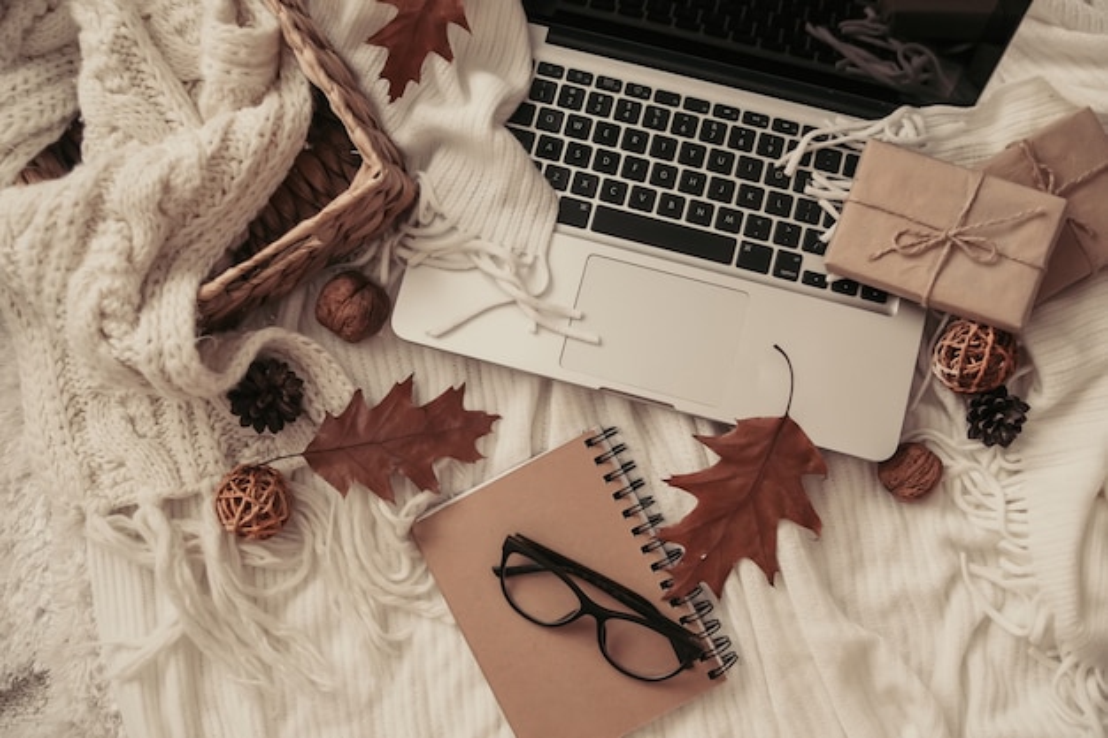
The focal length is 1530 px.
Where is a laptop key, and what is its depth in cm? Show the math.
Location: (664, 234)
Edges: (593, 216), (733, 252)
Apparent size = sqrt((733 - 593)^2 + (252 - 216)^2) = 145 px
True size: about 9.1 cm
Depth = focal length * true size / apparent size = 1530 * 9.1 / 145 = 96.0 cm
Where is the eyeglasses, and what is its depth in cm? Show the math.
Location: (570, 604)
Edges: (501, 556), (692, 664)
Apparent size = sqrt((692 - 501)^2 + (664 - 556)^2) = 219 px
True size: about 13.7 cm
Depth = focal length * true size / apparent size = 1530 * 13.7 / 219 = 95.7 cm
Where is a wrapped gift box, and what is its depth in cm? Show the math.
Location: (946, 236)
Edges: (843, 206), (1045, 264)
Apparent size = sqrt((1045 - 843)^2 + (264 - 206)^2) = 210 px
True size: about 12.7 cm
Depth = focal length * true size / apparent size = 1530 * 12.7 / 210 = 92.5 cm
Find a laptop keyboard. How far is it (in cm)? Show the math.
Location: (682, 176)
Edges: (523, 105), (887, 296)
Apparent size = sqrt((887 - 523)^2 + (296 - 105)^2) = 411 px
True size: about 26.0 cm
Depth = focal length * true size / apparent size = 1530 * 26.0 / 411 = 96.8 cm
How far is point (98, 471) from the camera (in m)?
0.959
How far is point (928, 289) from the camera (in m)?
0.927
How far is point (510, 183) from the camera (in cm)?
95.9
